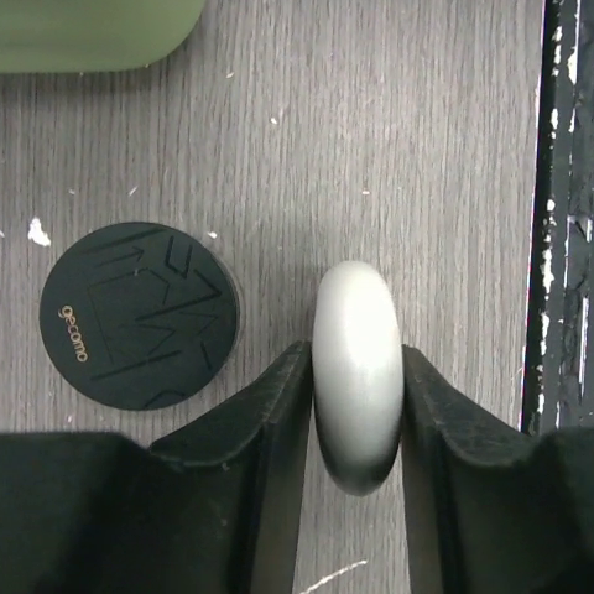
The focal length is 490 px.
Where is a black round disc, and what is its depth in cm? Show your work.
Location: (139, 316)
Endpoints: (69, 248), (206, 384)
Apparent size = √((206 - 69)² + (384 - 248)²) = 193 px
Real size ≈ 6.2 cm
Distance = focal length · real size / apparent size = 490 · 6.2 / 193 = 15.7 cm
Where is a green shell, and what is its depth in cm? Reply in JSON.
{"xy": [74, 31], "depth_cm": 13.0}
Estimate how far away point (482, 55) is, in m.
0.20
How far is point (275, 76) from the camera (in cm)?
18.5
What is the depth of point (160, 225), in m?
0.16
